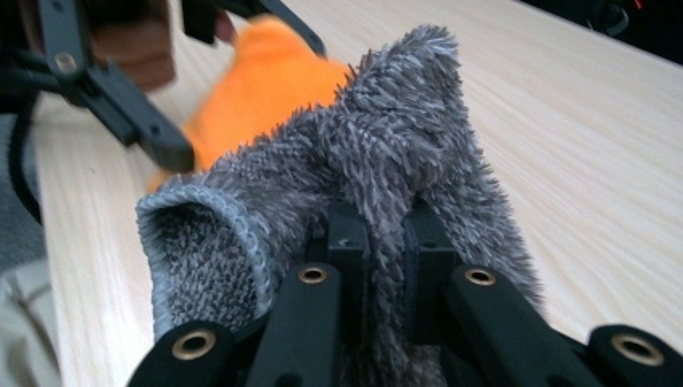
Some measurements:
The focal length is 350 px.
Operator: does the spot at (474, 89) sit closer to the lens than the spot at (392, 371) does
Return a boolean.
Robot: False
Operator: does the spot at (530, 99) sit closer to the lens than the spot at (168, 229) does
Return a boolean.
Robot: False
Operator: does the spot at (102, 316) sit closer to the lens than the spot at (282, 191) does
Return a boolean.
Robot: False
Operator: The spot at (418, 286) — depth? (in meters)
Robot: It's 0.073 metres away.
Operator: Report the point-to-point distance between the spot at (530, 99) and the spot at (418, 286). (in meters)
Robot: ~0.326 metres
